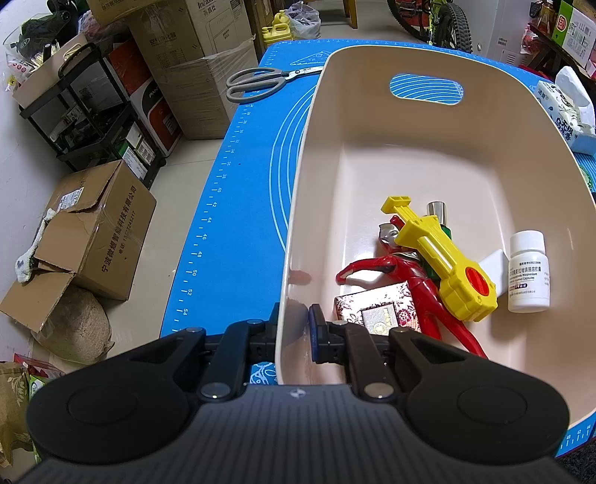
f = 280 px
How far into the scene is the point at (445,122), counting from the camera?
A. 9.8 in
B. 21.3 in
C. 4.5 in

A. 9.8 in

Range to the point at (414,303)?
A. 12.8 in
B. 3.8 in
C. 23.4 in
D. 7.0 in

D. 7.0 in

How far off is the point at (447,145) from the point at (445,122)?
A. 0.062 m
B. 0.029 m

B. 0.029 m

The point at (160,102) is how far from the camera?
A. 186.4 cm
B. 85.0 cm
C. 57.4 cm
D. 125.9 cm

B. 85.0 cm

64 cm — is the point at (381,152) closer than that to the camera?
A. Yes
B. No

A. Yes

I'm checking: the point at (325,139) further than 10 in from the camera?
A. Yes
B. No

B. No

